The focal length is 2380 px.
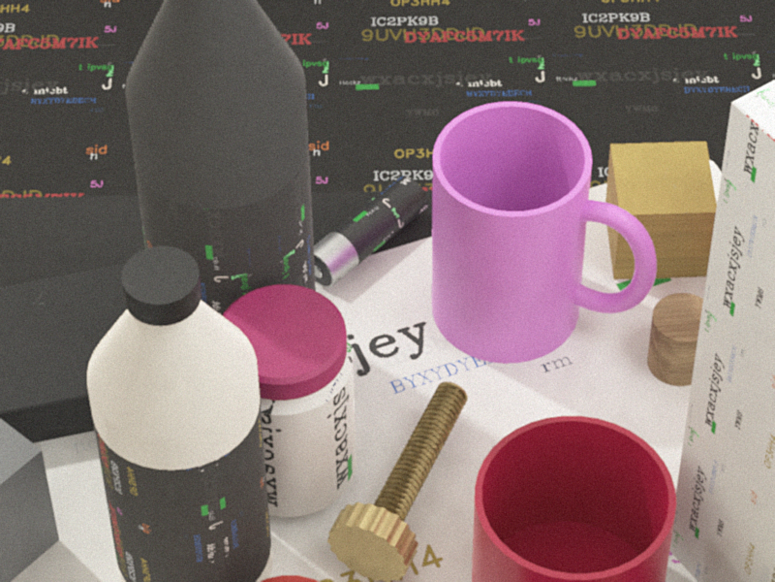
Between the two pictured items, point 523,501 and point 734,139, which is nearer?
point 734,139

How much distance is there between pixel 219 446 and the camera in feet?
3.133

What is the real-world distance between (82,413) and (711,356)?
0.312 m

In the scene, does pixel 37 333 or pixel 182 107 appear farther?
pixel 37 333

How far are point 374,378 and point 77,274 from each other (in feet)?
0.497

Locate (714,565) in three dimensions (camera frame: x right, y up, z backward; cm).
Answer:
(14.3, -12.0, -103.8)

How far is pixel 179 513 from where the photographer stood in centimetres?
97.9

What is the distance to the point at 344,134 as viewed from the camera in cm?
245.5

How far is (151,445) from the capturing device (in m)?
0.945

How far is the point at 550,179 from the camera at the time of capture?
1136 mm

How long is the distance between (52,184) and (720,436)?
1519 mm

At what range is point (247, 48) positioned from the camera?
38.01 inches

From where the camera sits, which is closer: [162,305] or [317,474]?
[162,305]

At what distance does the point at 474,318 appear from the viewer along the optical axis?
112.3 centimetres

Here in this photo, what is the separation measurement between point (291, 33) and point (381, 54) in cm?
10.3

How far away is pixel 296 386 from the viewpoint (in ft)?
3.316

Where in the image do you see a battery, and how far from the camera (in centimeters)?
(367, 230), 117.3 centimeters

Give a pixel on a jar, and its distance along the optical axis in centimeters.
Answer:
(301, 395), 101.6 centimeters

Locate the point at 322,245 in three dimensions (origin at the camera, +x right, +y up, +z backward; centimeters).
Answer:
(-3.2, 2.2, -116.5)
